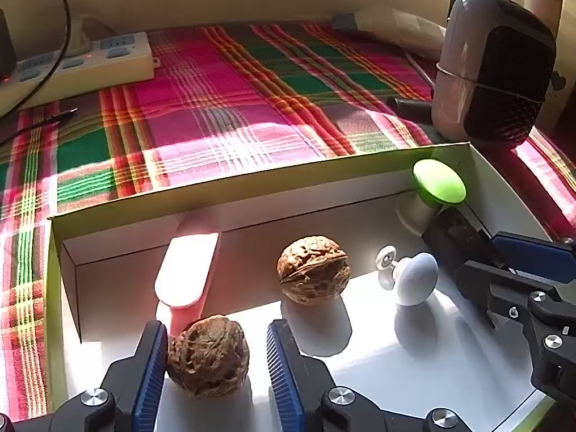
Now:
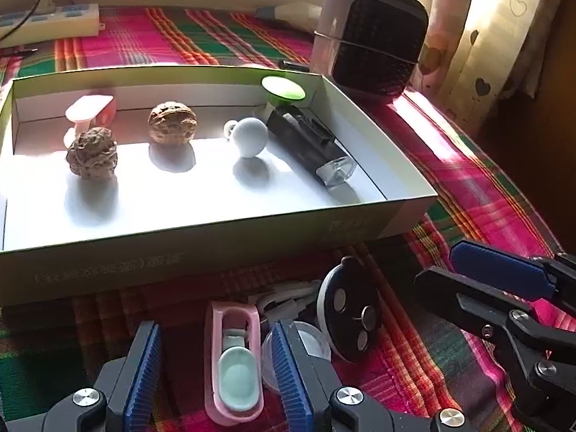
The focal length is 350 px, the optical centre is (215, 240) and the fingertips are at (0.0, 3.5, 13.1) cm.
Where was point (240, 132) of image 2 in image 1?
[410, 279]
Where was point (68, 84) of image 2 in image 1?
[142, 210]
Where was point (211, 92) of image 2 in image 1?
[343, 190]
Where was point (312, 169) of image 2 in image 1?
[483, 309]
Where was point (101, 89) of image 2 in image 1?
[194, 212]
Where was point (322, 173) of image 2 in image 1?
[496, 318]
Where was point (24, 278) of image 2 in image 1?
out of view
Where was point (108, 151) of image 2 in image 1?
[234, 376]
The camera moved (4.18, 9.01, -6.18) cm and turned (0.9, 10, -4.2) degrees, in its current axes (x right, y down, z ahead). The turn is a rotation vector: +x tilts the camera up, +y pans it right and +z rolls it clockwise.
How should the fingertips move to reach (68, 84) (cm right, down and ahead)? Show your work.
Same point in image 1: (142, 210)
Lens distortion: too large to triangulate
Depth by eye ≈ 19.9 cm
Right of the camera ≈ -9.7 cm
Down from the camera ≈ -10.3 cm
Offset = (right, down, depth) - fingertips = (-9.7, -10.3, 19.9) - (0.0, 3.5, 13.1) = (-9.7, -13.8, 6.8) cm
If I closed now, would that point be between the fingertips? no
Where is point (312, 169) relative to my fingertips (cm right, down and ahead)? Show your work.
Same point in image 1: (483, 309)
Lens distortion: too large to triangulate
Depth by eye ≈ 21.7 cm
Right of the camera ≈ 6.2 cm
Down from the camera ≈ -4.6 cm
Offset = (right, down, depth) - fingertips = (6.2, -4.6, 21.7) - (0.0, 3.5, 13.1) = (6.2, -8.1, 8.6) cm
If I closed now, would that point be between the fingertips? no
